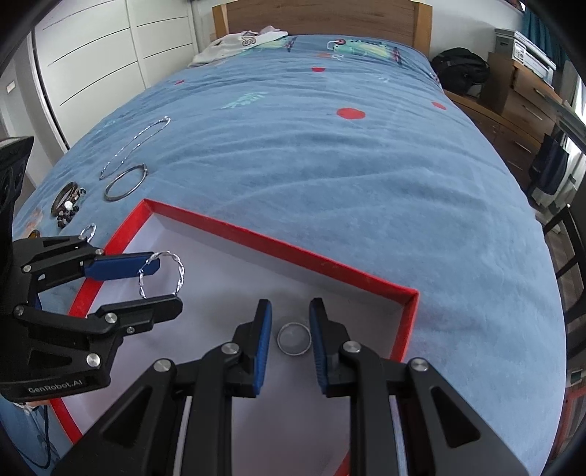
> Please determine how far apart the point at (116,263) and the point at (396,311) are.
(A) 17.8 centimetres
(B) 12.5 centimetres
A
> Depth comparison between the point at (116,263) and the point at (282,57): which is farther?
(A) the point at (282,57)
(B) the point at (116,263)
A
> In three-dimensional space, how far apart are the point at (184,92) and the point at (282,57)?
(A) 26.9 centimetres
(B) 50.8 centimetres
B
> Could you check which is nearer to the camera, the point at (143,354) or the point at (319,367)?
(A) the point at (319,367)
(B) the point at (143,354)
A
> Say whether the point at (184,92) is located less than 110 centimetres from the camera that shot this.
(A) Yes
(B) No
A
